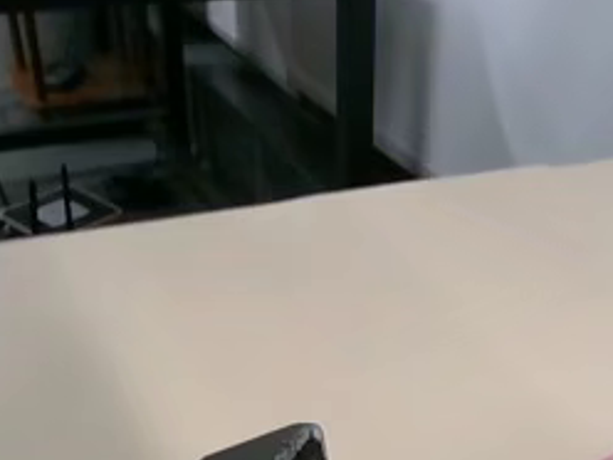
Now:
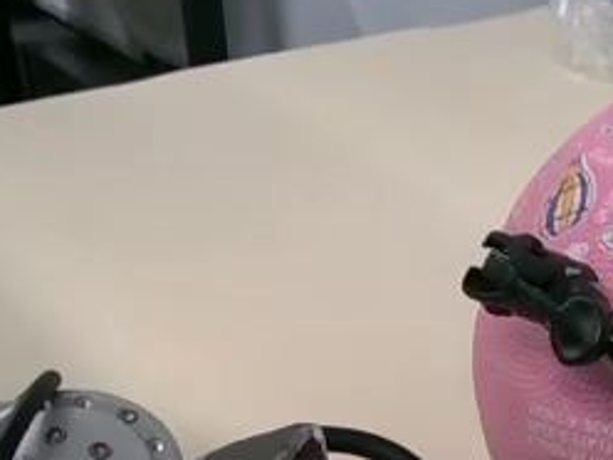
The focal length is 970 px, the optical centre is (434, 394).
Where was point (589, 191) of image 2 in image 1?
out of view
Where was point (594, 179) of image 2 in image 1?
out of view
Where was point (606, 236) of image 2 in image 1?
out of view
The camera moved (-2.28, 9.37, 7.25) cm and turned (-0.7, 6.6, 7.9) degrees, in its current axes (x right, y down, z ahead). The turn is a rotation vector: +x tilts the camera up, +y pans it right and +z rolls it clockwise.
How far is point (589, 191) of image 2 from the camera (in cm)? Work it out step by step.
Same point in image 1: out of view, so can't triangulate
Estimated depth ≈ 24.9 cm
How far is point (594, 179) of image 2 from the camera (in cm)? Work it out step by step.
Same point in image 1: out of view, so can't triangulate
Estimated depth ≈ 25.2 cm
